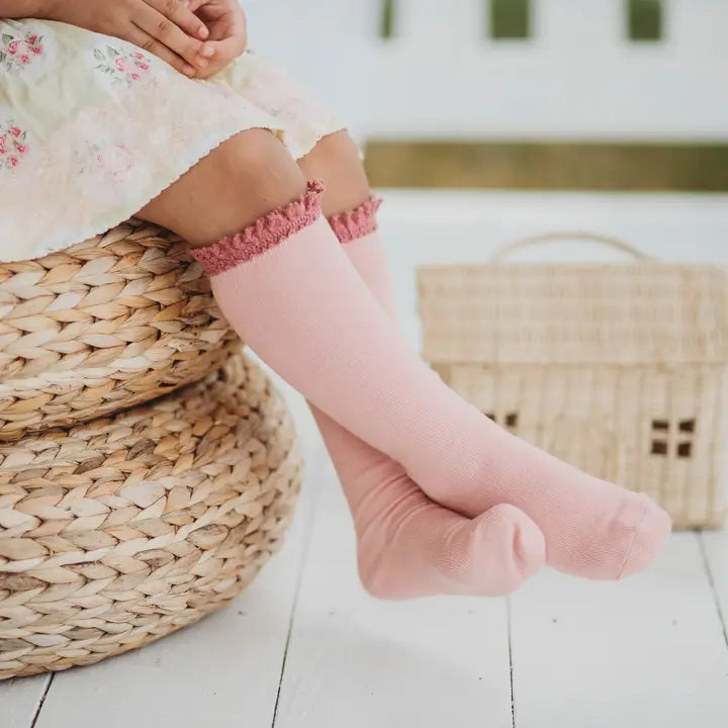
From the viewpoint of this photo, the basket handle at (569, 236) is 1.45 meters away.
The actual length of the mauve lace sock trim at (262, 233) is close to 0.09 meters.
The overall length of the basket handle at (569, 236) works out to 0.13 meters.
